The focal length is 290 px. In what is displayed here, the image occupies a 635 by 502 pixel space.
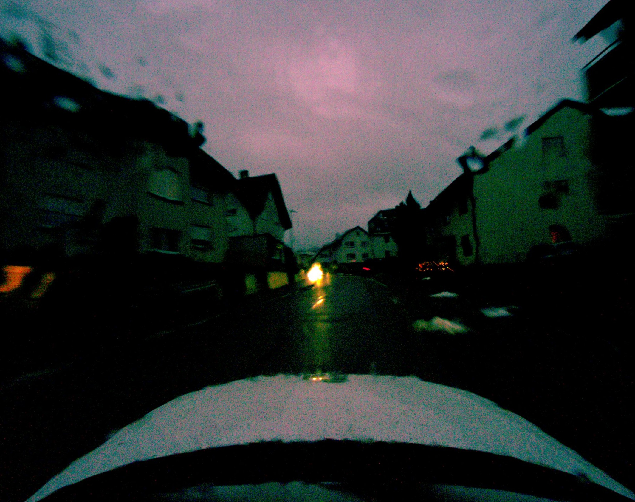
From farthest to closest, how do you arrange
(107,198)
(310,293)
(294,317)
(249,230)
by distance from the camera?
1. (249,230)
2. (310,293)
3. (107,198)
4. (294,317)

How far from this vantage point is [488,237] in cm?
1789

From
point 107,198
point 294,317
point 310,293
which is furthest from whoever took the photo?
point 310,293

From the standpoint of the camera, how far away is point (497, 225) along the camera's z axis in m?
17.9

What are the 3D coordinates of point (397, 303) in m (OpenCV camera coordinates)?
(3.21, 2.07, 11.45)

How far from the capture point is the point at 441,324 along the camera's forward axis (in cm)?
636

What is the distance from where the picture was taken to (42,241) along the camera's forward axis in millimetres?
10747

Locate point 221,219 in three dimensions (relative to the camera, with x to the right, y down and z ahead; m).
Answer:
(-6.38, -2.05, 19.43)

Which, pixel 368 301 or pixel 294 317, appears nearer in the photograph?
pixel 294 317

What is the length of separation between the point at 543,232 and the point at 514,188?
3.12 metres

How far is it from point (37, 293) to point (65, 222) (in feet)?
9.36

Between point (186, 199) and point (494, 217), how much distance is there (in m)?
18.0

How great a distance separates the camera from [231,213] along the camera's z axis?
30.5 meters

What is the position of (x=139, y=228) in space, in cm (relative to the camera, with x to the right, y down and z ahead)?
(-767, -96, 1258)

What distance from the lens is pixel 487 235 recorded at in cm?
1793

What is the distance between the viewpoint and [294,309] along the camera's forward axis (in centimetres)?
1109

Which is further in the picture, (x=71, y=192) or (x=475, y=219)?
(x=475, y=219)

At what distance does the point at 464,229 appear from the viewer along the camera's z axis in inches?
789

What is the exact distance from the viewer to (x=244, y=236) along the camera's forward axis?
2412 cm

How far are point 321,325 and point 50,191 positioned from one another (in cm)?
1151

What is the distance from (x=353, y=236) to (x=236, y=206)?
44.7 meters

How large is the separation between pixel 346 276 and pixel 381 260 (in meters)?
12.9
